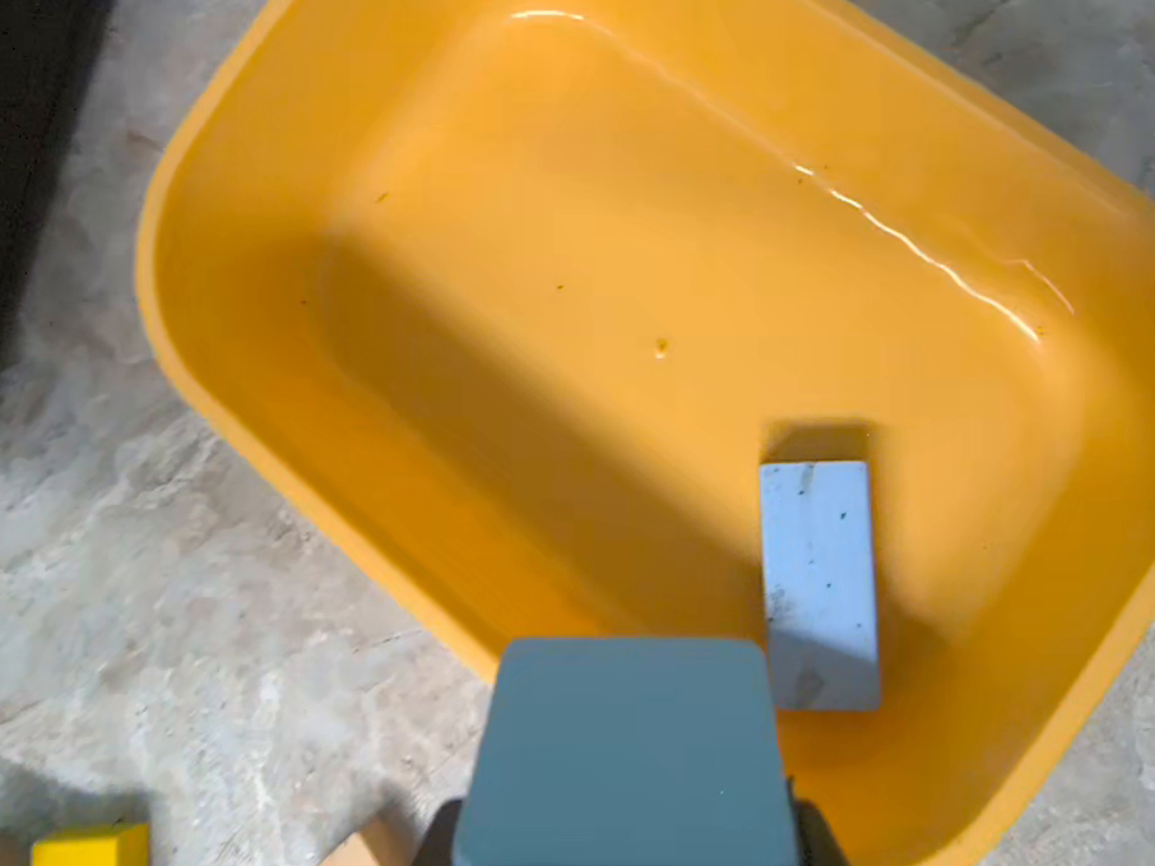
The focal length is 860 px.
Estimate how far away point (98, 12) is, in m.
0.302
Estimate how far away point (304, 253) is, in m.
0.273
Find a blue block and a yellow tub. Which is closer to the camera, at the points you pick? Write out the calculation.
Blue block: at (624, 864), depth: about 7.0 cm
Yellow tub: at (589, 231), depth: about 26.5 cm
Compare the depths: 7.0 < 26.5
Closer to the camera: blue block
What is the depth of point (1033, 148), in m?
0.187
